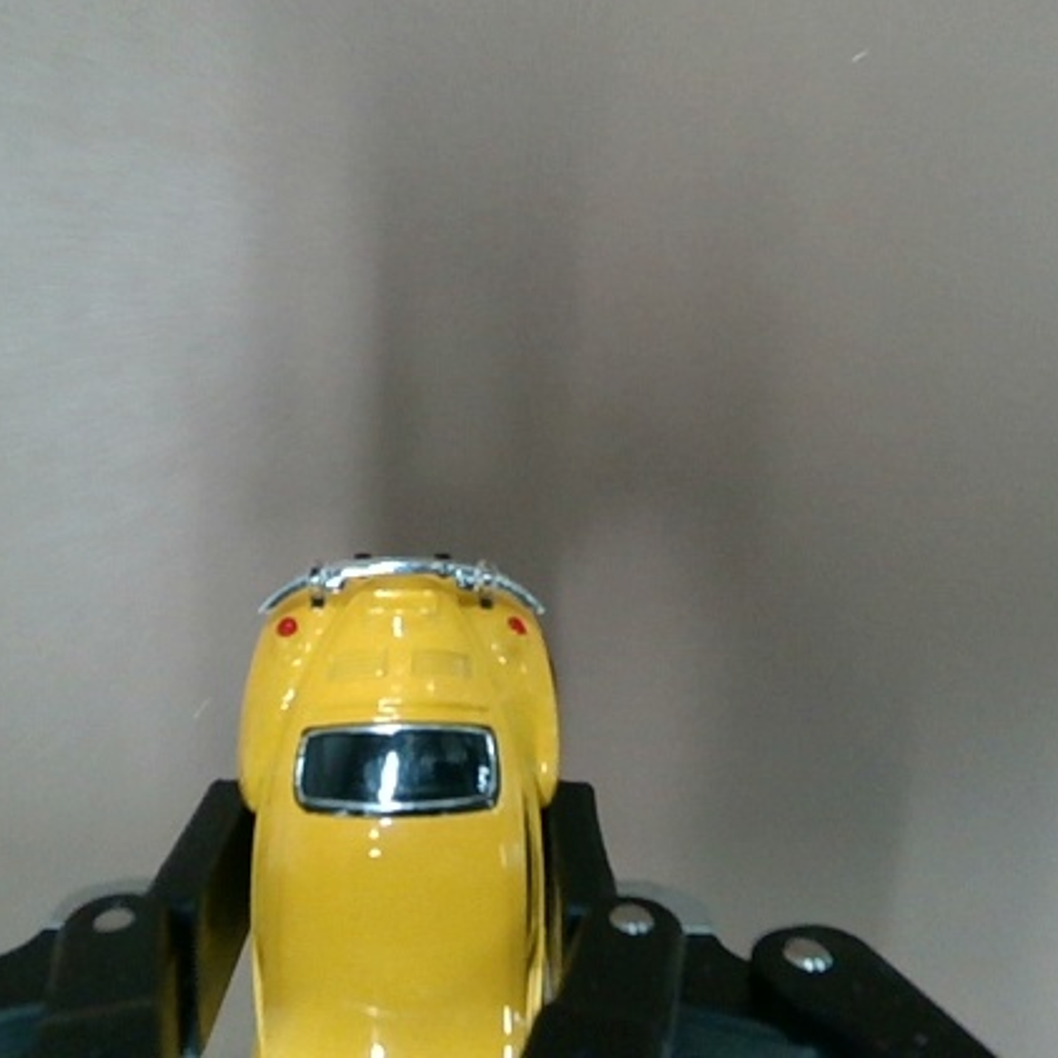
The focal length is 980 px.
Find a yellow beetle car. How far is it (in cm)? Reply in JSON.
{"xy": [397, 725], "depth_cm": 12.1}
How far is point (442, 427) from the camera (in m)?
0.240
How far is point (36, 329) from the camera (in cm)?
22.1
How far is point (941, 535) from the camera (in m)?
0.268
